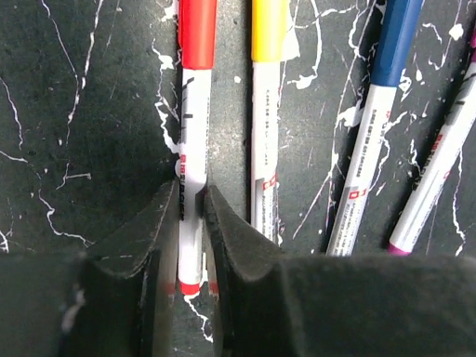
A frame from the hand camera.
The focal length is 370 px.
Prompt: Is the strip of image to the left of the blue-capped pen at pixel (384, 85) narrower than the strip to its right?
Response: No.

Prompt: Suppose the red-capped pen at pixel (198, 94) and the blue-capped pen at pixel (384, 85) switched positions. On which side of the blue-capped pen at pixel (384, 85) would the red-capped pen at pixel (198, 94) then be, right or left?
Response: Right.

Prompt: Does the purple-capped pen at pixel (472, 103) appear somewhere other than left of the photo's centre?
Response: Yes.

